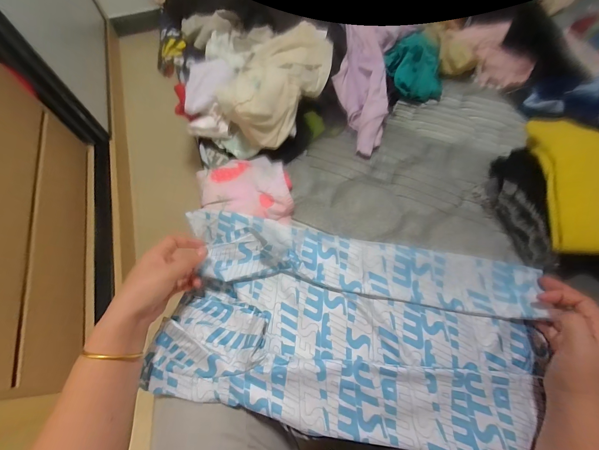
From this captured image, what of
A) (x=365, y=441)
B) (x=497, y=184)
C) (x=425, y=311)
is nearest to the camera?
(x=365, y=441)

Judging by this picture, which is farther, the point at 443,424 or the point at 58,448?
the point at 443,424

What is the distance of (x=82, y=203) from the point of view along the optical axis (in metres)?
0.948

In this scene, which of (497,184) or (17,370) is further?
(17,370)

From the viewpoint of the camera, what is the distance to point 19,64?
829 millimetres

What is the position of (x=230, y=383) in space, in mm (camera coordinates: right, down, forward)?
(-93, 214, 369)

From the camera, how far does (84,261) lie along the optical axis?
88.3 cm

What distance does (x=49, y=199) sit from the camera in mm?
818

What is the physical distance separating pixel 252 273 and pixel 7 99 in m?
0.913

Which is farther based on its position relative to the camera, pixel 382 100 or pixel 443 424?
pixel 382 100

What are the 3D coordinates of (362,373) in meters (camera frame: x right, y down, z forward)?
(0.084, 0.199, 0.366)

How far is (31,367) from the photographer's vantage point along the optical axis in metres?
0.597

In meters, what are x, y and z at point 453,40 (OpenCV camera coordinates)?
(0.351, -0.422, 0.623)

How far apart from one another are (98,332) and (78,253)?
71.3 cm

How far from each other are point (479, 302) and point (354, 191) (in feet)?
0.860

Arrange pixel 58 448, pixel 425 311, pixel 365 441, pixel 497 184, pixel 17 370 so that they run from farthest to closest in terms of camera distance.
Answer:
pixel 17 370, pixel 497 184, pixel 425 311, pixel 365 441, pixel 58 448

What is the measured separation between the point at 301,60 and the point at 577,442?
0.673 meters

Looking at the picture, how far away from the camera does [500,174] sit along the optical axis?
0.483 metres

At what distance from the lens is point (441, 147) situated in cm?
55.5

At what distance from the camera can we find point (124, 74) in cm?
145.9

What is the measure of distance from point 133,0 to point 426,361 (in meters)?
2.228

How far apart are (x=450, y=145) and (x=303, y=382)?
1.697 feet

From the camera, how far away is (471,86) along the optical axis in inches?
25.27
